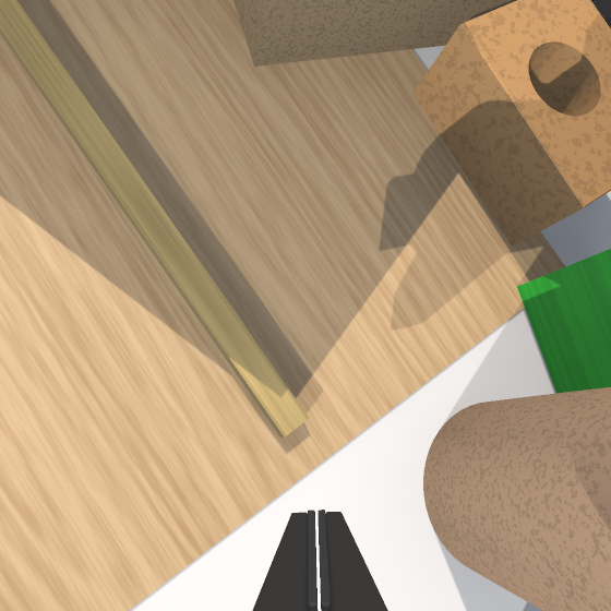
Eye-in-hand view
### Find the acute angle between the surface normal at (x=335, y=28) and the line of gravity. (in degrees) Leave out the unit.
90

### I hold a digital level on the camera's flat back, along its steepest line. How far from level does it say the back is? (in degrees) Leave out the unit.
19

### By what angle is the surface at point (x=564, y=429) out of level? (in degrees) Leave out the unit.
89

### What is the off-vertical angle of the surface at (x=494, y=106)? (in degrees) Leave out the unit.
0

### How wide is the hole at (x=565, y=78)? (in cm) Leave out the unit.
3.0

